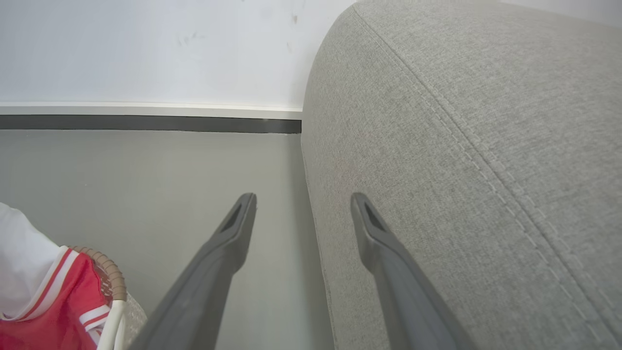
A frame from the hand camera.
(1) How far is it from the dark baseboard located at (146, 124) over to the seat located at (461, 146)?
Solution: 62.2 cm
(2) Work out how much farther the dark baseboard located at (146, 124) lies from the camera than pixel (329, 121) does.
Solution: 27.5 cm
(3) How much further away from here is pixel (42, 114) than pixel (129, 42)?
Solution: 6.8 cm
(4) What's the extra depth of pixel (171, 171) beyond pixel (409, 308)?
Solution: 42.1 cm
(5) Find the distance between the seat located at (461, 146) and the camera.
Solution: 12.5 cm
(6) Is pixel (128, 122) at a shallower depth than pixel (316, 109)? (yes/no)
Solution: no
